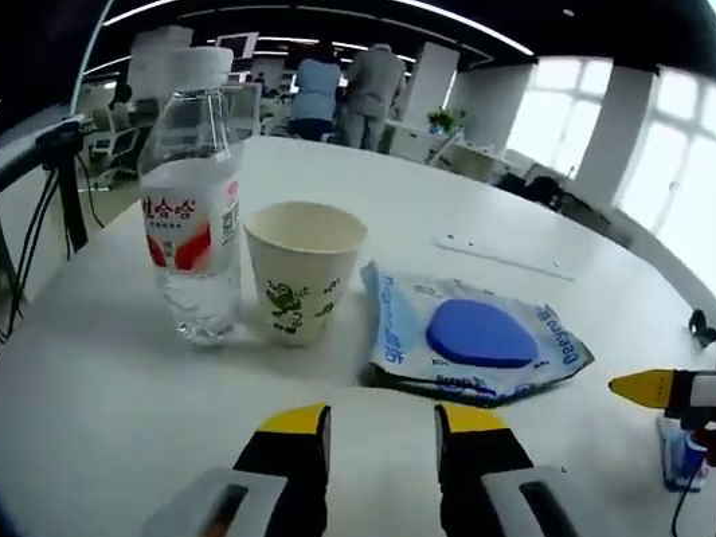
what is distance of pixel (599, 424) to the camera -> 16.0cm
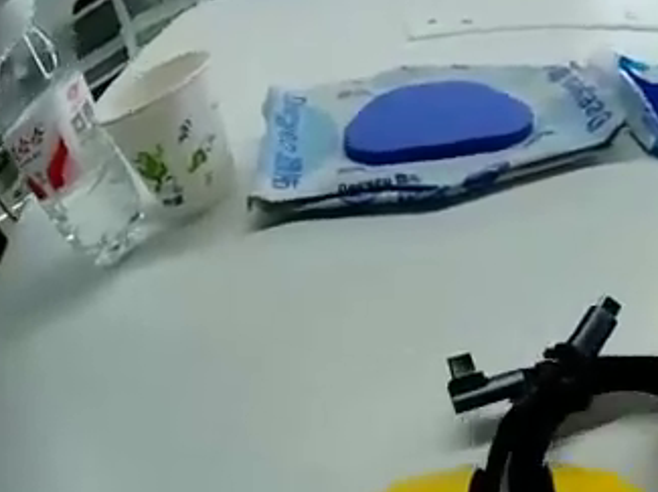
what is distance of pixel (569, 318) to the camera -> 14.7cm
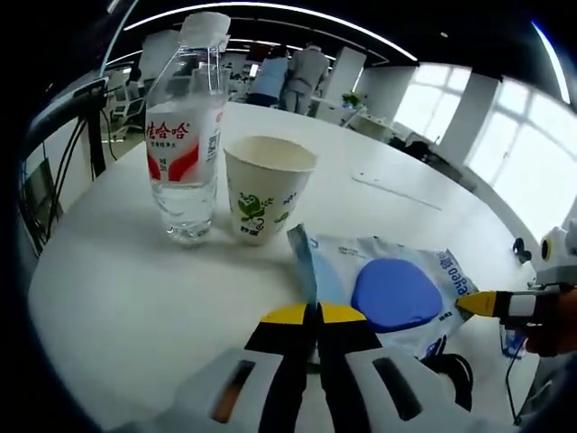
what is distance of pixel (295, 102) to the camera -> 213.9cm
